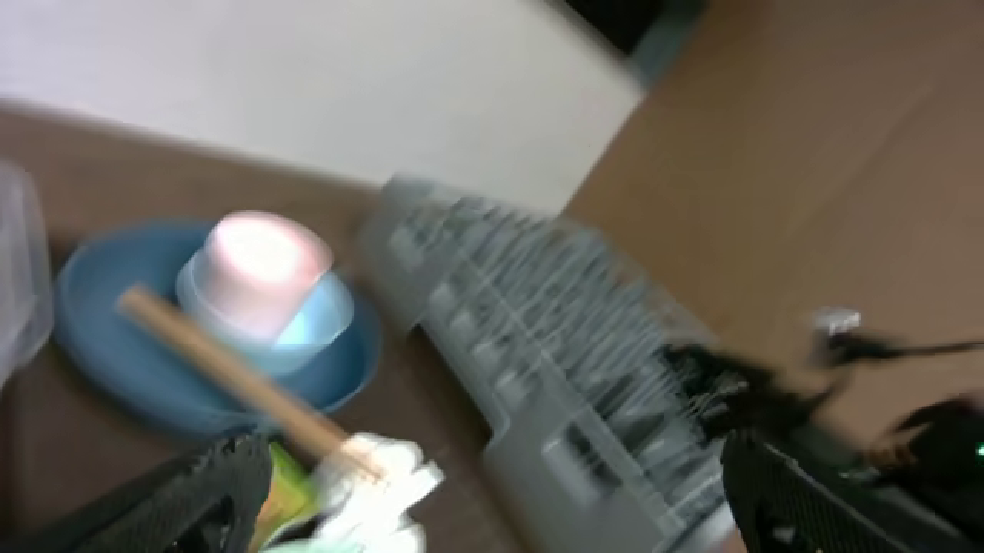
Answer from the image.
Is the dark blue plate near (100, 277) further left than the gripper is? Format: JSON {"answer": true}
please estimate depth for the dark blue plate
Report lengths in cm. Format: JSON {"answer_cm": 33}
